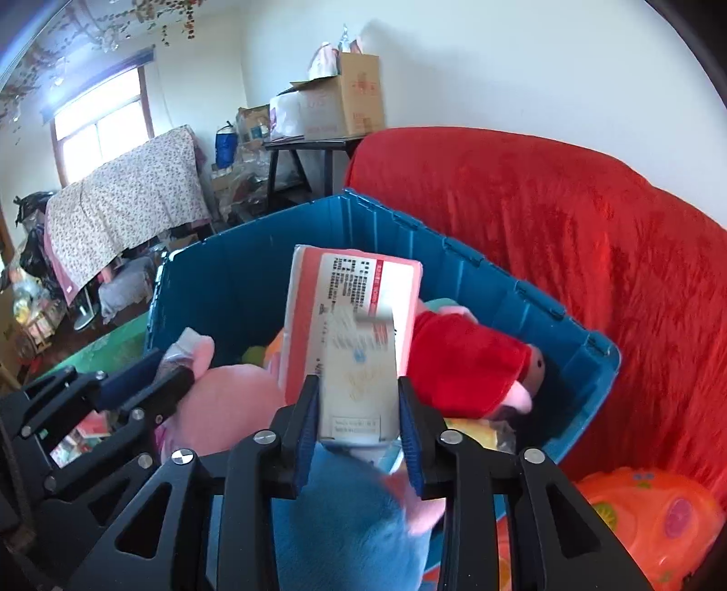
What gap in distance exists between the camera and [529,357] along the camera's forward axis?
0.675ft

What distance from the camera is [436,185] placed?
485 mm

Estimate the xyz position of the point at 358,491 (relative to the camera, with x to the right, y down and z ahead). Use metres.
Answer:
(0.000, 0.080, 0.104)

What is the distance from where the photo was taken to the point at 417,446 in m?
0.07

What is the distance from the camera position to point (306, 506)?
0.317 feet

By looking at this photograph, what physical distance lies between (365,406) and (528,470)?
6.9cm

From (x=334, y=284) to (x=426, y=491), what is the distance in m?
0.12

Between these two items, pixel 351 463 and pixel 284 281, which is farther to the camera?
pixel 284 281

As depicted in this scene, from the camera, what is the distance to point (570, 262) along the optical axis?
290mm

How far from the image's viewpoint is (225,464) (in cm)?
6.5

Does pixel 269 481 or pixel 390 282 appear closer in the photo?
pixel 269 481

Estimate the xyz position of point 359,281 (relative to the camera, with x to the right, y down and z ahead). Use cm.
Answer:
(0.0, -1.5, 15.8)

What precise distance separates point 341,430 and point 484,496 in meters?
0.06

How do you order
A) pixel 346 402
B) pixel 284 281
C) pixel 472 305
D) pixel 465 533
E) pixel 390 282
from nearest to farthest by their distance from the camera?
pixel 465 533 < pixel 346 402 < pixel 390 282 < pixel 472 305 < pixel 284 281

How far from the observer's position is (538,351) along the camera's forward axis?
0.22m

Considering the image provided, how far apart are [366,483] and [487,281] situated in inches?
9.84

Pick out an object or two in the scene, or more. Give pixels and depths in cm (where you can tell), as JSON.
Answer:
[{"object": "pink tissue pack", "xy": [306, 303], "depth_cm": 15.9}, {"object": "red-clothed plush", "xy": [468, 364]}, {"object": "blue bin", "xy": [255, 273]}]

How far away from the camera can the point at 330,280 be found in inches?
6.24
